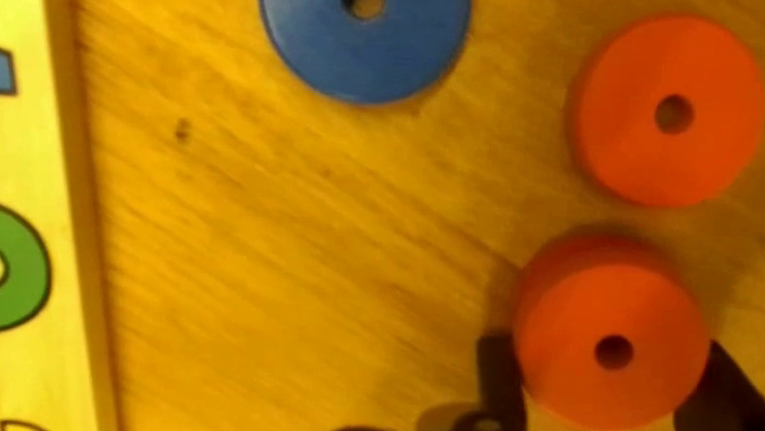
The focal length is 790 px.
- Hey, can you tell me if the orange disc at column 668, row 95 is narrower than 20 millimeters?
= no
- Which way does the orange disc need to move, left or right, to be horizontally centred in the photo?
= left
